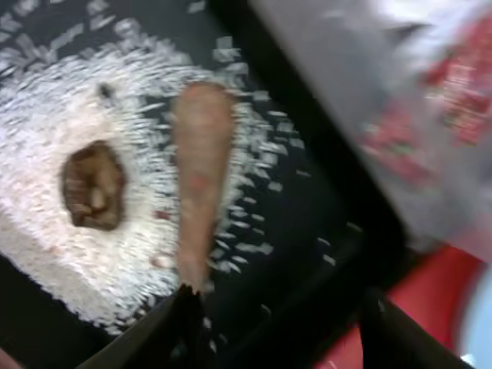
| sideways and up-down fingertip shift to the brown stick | 0.04 m to the left, 0.00 m up |
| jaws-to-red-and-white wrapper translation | 0.11 m to the right, 0.04 m up, 0.14 m forward |
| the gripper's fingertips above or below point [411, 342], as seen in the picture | above |
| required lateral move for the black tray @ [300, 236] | right |
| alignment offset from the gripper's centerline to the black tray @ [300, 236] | 0.01 m to the right, 0.05 m down |
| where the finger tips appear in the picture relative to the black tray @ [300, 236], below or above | below |
